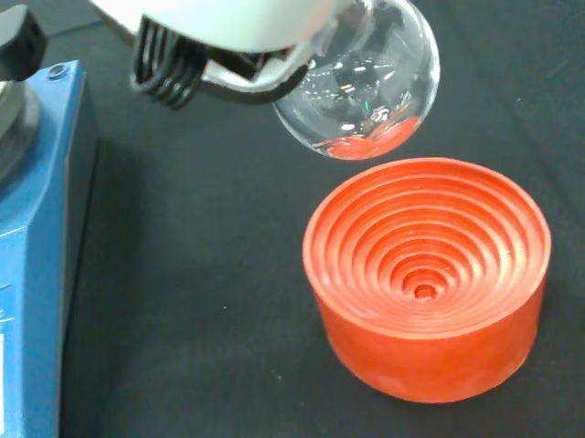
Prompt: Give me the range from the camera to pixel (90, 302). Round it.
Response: 30 centimetres

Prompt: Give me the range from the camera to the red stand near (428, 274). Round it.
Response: 26 centimetres

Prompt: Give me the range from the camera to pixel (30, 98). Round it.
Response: 30 centimetres

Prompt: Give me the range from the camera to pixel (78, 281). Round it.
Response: 31 centimetres

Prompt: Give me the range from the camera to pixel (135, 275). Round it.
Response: 31 centimetres

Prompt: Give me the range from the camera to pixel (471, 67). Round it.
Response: 37 centimetres

